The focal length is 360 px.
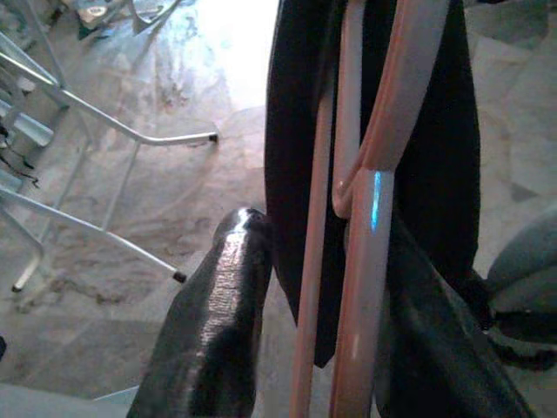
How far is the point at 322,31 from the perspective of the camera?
0.113 metres

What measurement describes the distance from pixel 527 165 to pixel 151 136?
1.184m

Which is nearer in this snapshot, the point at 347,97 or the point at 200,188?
the point at 347,97

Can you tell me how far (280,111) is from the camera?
124mm

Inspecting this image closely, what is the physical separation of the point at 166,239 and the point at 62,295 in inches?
14.12

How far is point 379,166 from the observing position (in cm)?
6.2

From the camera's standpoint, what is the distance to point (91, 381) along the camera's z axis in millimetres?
888

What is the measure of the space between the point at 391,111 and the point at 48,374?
117.1 centimetres

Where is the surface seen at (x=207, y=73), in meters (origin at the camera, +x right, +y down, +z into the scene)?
(-0.288, -0.540, 1.415)

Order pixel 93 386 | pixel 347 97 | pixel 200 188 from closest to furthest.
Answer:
pixel 347 97 → pixel 93 386 → pixel 200 188

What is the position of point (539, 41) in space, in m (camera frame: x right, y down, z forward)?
(0.752, -0.482, 1.014)

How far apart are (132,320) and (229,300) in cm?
99.9

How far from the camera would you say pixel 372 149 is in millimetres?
61

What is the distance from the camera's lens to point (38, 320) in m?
1.033

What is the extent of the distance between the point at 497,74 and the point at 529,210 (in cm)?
43.3

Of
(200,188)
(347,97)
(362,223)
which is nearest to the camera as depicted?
(362,223)

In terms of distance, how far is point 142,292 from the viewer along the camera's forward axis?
97.5 centimetres

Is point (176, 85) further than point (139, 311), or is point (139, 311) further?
point (176, 85)

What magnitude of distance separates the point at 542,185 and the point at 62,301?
132.4cm

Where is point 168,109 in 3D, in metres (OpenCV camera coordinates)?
(-0.430, -0.383, 1.365)

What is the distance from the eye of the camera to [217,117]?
1.253m

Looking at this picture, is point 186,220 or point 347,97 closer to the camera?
point 347,97

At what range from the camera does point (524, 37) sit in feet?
3.398
